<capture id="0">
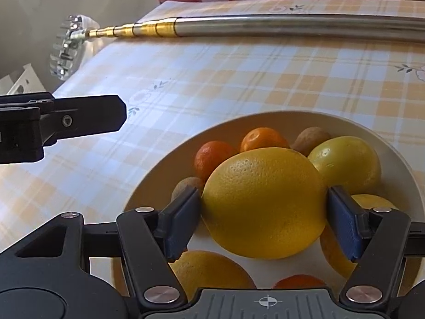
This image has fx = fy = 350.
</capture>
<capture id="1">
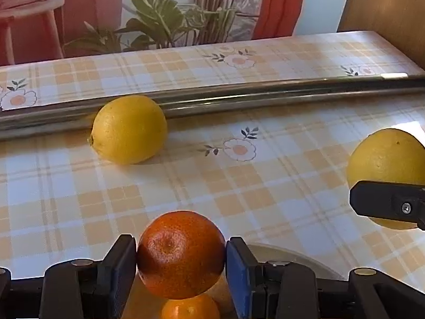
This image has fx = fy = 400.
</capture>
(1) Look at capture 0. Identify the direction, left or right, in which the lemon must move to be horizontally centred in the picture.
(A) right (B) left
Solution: B
